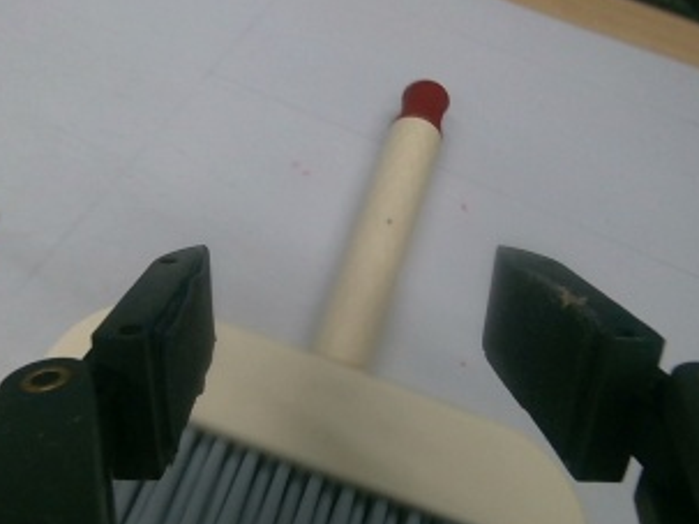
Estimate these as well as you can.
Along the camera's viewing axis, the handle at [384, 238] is 203 millimetres out.
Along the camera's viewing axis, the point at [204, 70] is 238 millimetres out.
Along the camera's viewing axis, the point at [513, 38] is 295 millimetres out.
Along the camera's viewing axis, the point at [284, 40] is 259 millimetres out.
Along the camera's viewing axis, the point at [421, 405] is 167 millimetres out.
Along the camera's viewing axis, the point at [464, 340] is 192 millimetres out.
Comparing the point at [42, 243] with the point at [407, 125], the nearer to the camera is the point at [42, 243].
